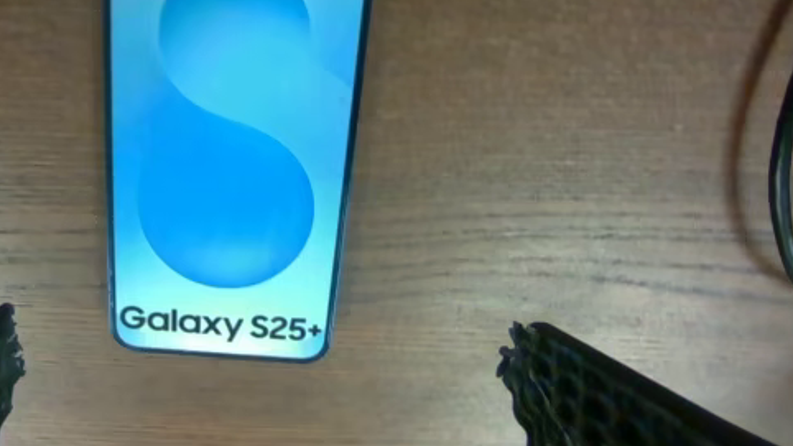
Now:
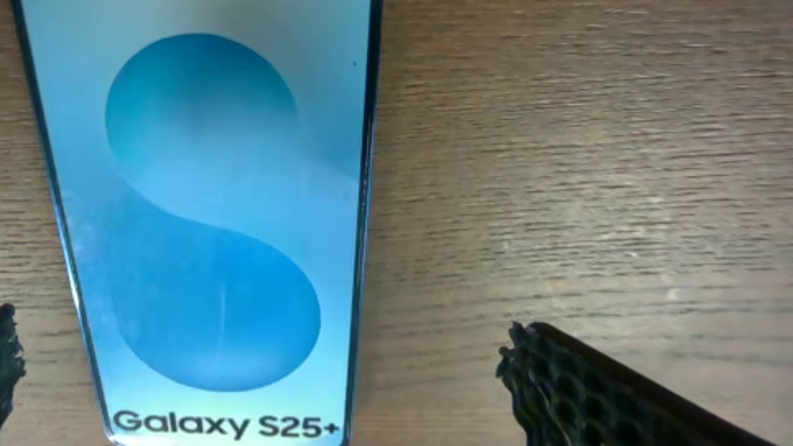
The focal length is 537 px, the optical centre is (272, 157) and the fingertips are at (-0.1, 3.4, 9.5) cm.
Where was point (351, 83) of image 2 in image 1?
[351, 3]
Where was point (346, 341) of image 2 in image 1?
[333, 240]
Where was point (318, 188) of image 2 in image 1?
[320, 93]
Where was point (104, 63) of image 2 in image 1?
out of view
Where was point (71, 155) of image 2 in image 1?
[126, 53]
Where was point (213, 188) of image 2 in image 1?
[237, 88]
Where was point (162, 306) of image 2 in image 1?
[183, 196]
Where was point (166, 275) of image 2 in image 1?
[190, 166]
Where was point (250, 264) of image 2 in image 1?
[260, 161]
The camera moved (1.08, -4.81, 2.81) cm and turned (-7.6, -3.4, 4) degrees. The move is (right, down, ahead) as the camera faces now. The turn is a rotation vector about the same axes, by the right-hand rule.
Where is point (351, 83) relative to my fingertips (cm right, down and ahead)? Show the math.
Same point in image 1: (351, 3)
Lens distortion: small
With the camera's turn undone = (351, 3) rotated by (7.6, 3.4, -4) degrees = (374, -86)
Shift in y = -86 - 83 = -169 px
Pixels from centre = -86 - 157 = -243 px
Depth = (focal length * move down - pixels from centre * move ahead) / shift = (537 * (-4.81) - (-243) * 2.81) / (-169) = (-2582.97 - (-682.83)) / (-169) = -1900.14 / (-169) = 11.2 cm
Right of the camera = (x - centre x) * depth / focal length = (351 - 272) * 11.2 / 537 = 1.6 cm
Down from the camera = (y - centre y) * depth / focal length = (83 - 157) * 11.2 / 537 = -1.5 cm
Offset = (right, down, depth) - fingertips = (1.6, -1.5, 11.2) - (-0.1, 3.4, 9.5) = (1.7, -4.9, 1.7) cm
Between the fingers? no
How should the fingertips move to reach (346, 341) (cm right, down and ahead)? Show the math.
Same point in image 1: (333, 240)
Lens distortion: small
With the camera's turn undone = (333, 240) rotated by (7.6, 3.4, -4) degrees = (368, 163)
Shift in y = 163 - 341 = -178 px
Pixels from centre = 163 - 157 = 6 px
Depth = (focal length * move down - pixels from centre * move ahead) / shift = (537 * (-4.81) - 6 * 2.81) / (-178) = (-2582.97 - 16.86) / (-178) = -2599.83 / (-178) = 14.6 cm
Right of the camera = (x - centre x) * depth / focal length = (346 - 272) * 14.6 / 537 = 2.0 cm
Down from the camera = (y - centre y) * depth / focal length = (341 - 157) * 14.6 / 537 = 5.0 cm
Offset = (right, down, depth) - fingertips = (2.0, 5.0, 14.6) - (-0.1, 3.4, 9.5) = (2.1, 1.6, 5.1) cm
Between the fingers? no
